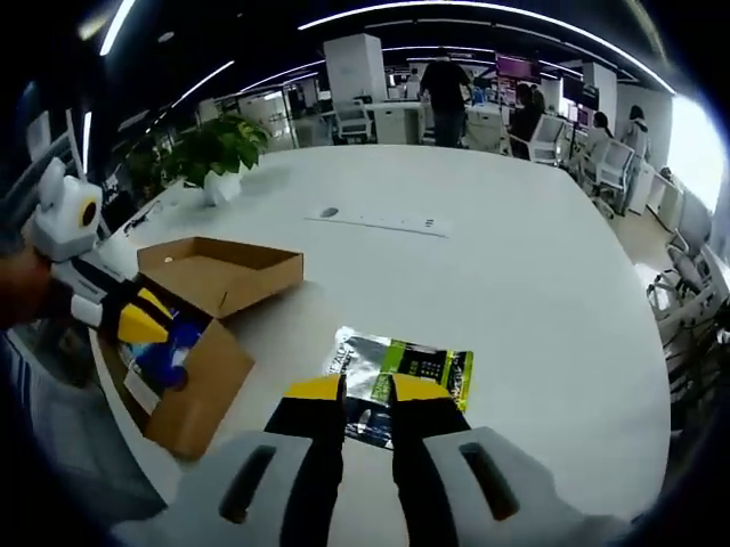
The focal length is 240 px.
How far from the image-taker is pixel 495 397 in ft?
0.633

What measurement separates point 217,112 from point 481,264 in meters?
7.530

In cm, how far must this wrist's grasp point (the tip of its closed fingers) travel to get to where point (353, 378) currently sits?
12.5

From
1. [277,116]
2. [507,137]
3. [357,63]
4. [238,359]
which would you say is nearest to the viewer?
[238,359]

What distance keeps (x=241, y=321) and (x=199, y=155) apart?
0.545m

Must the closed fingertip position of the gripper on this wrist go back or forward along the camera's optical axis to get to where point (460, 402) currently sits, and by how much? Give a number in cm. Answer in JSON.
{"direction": "forward", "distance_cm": 6.8}

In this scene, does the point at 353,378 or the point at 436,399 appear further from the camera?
the point at 353,378

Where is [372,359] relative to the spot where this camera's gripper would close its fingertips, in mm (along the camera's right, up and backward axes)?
(-4, -43, -121)

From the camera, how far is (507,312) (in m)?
0.265

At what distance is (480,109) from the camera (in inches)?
83.40

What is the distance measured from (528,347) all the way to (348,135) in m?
3.425

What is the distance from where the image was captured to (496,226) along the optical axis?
403 millimetres

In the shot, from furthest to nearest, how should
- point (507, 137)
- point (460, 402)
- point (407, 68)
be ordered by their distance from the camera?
point (407, 68) → point (507, 137) → point (460, 402)

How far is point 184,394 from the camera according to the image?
0.505ft

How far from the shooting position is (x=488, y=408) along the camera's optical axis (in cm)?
18.6

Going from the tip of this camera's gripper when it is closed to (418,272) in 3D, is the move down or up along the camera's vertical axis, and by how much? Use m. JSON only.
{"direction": "up", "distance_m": 0.050}

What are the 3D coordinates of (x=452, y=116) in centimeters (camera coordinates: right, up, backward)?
(92.8, 163.6, -207.9)

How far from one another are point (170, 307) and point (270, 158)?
0.999 metres

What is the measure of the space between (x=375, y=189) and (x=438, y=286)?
1.118 feet

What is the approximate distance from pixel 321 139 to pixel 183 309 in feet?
16.327

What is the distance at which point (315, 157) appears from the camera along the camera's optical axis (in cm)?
88.9

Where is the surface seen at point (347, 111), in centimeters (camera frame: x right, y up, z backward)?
(-25.1, 217.5, -278.3)

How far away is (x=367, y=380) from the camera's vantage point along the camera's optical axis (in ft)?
0.759

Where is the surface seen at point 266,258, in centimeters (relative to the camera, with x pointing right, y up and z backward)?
(-15.6, 1.7, -35.6)

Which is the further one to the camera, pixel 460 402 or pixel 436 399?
pixel 460 402

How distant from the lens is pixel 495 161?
690 mm
